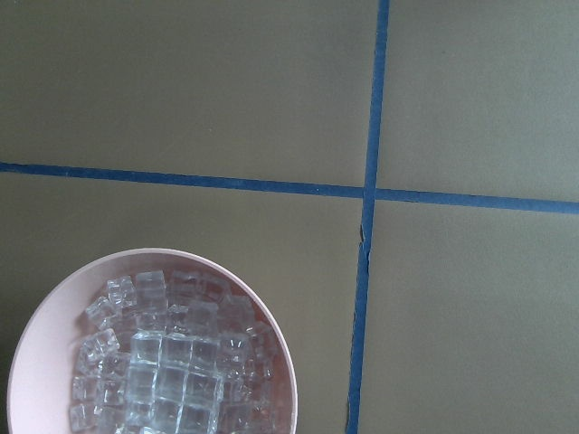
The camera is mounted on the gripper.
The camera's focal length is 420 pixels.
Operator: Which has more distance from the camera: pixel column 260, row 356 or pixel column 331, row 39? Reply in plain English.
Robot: Comparing how far pixel column 331, row 39 and pixel column 260, row 356 are from the camera, the farther is pixel column 331, row 39.
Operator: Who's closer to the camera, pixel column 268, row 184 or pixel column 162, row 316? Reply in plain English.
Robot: Measured from the camera, the closer of pixel column 268, row 184 and pixel column 162, row 316 is pixel column 162, row 316.
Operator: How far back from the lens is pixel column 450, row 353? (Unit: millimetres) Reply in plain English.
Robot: The camera is separated from pixel column 450, row 353 by 359 mm.
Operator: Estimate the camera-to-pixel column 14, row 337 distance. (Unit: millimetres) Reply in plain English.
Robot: Along the camera's viewing axis, pixel column 14, row 337 is 396 mm out.
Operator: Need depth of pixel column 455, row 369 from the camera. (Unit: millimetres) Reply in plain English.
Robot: In camera coordinates, pixel column 455, row 369 has a depth of 358 mm.
